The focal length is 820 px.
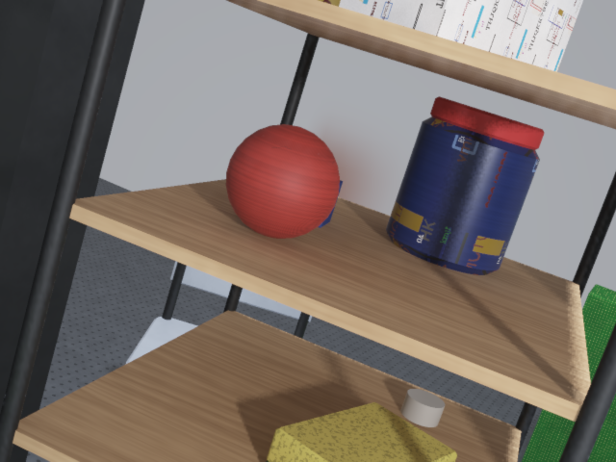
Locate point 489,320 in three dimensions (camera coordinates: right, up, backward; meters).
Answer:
(0.100, -0.050, -0.450)

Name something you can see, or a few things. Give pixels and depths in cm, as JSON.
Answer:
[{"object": "cap", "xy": [423, 407], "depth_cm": 62.1}, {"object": "ball", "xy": [282, 181], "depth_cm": 44.5}, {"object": "jar", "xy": [464, 188], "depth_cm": 53.7}]

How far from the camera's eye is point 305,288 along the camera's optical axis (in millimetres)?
401

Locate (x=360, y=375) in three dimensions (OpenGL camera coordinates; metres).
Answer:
(0.044, -0.122, -0.686)

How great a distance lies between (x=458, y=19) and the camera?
41.3cm

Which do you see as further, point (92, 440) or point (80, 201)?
point (92, 440)

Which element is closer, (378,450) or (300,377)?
(378,450)

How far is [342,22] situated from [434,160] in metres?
0.197

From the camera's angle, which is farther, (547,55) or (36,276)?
(547,55)

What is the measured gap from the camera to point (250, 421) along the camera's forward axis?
54.3 cm

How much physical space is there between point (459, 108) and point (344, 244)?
0.119m

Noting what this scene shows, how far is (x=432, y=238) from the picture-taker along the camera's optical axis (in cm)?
54.7

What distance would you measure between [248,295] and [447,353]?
1.990 metres

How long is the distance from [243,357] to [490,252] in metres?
0.216

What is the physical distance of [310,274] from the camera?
0.428 meters

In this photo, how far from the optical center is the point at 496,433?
0.655 metres

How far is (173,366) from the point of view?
590 millimetres

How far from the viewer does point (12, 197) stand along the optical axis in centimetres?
149.6
